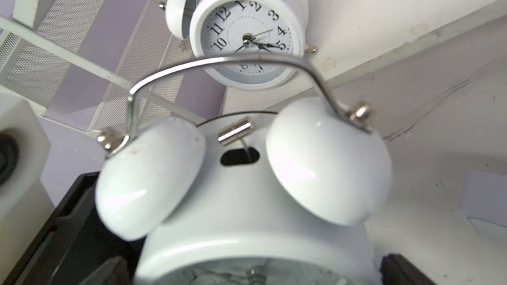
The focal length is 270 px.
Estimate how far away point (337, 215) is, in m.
0.07
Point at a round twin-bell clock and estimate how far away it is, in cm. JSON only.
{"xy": [249, 196], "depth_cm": 7.5}
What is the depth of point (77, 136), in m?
0.50
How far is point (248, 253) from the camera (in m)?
0.07
